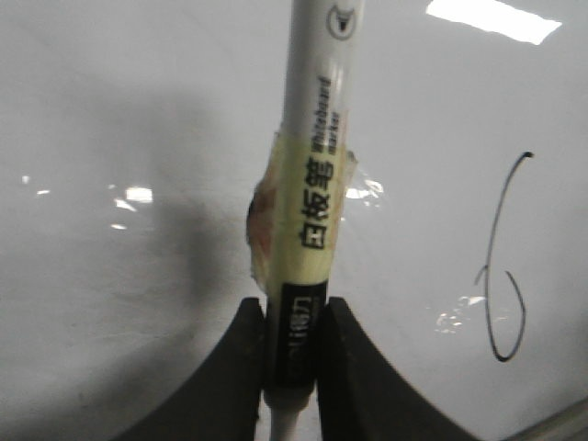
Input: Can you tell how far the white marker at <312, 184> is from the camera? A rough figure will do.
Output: Roughly 9 cm.
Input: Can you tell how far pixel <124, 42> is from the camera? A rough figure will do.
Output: Roughly 14 cm.
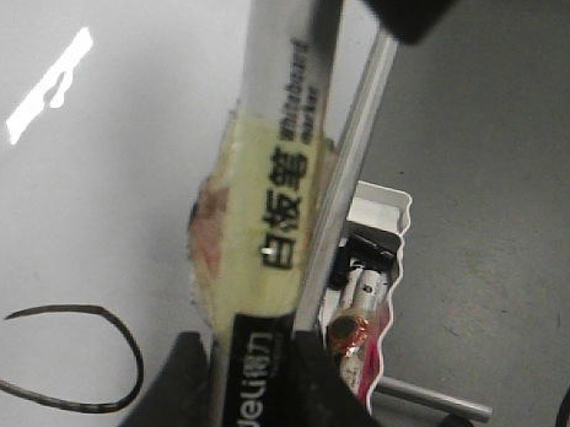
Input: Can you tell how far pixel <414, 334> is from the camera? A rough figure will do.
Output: Roughly 125 cm.
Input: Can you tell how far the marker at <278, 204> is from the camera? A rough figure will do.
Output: Roughly 9 cm.
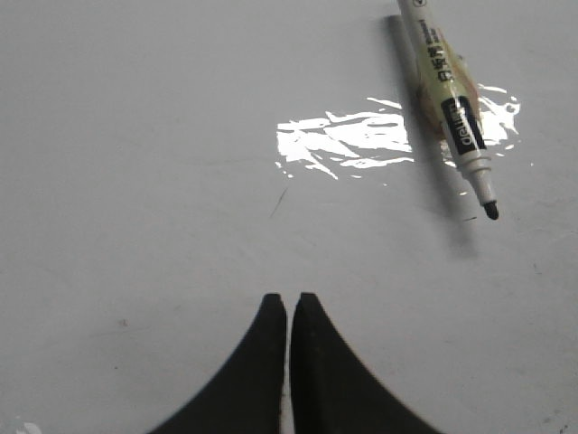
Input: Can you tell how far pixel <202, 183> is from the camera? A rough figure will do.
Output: Roughly 22 cm.
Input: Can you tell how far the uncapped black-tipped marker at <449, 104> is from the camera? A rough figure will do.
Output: Roughly 21 cm.
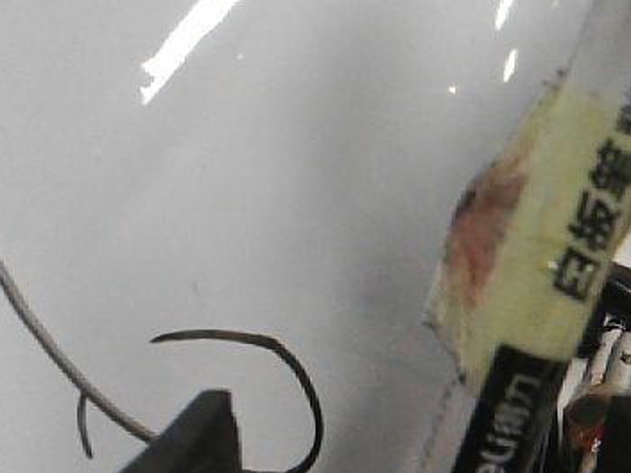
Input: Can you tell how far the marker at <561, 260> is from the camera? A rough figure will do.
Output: Roughly 11 cm.
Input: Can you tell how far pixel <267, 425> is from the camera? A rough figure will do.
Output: Roughly 20 cm.
